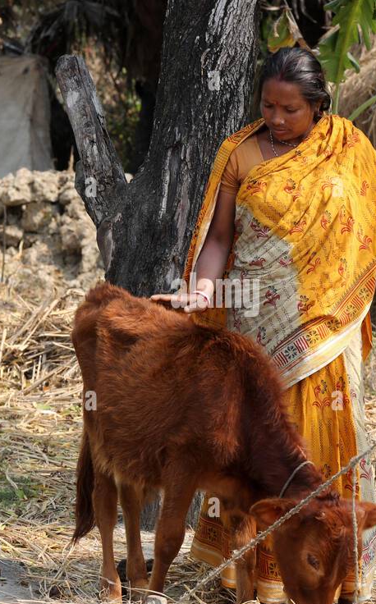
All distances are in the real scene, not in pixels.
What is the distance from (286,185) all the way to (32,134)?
14032 millimetres

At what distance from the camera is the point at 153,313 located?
4763 mm

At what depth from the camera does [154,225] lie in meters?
5.68

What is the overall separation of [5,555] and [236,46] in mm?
2542

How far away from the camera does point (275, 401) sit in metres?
4.43

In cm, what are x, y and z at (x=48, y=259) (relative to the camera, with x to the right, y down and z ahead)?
(-149, -45, 1271)

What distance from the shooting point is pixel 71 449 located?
689 centimetres

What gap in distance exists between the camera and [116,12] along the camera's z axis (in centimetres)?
1563

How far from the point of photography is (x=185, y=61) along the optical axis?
556 centimetres

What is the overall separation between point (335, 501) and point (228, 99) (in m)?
2.17

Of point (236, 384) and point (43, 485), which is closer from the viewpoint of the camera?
point (236, 384)

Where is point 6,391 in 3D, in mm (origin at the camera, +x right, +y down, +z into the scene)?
(-1221, 602, 8009)

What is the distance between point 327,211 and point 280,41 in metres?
4.69

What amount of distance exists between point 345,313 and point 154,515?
1767 millimetres

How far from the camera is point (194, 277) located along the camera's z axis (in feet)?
15.8

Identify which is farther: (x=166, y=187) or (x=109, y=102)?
(x=109, y=102)

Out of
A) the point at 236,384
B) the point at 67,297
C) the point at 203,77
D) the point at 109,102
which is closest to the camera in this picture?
the point at 236,384

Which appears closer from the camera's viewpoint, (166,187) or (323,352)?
(323,352)

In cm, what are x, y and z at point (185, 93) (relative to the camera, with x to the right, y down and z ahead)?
(-1, -98, 557)

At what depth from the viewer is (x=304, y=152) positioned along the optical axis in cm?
467

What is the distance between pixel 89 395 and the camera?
16.2ft

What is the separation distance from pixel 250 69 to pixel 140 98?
11.4 m

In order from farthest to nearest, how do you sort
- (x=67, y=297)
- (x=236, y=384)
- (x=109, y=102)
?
(x=109, y=102) → (x=67, y=297) → (x=236, y=384)
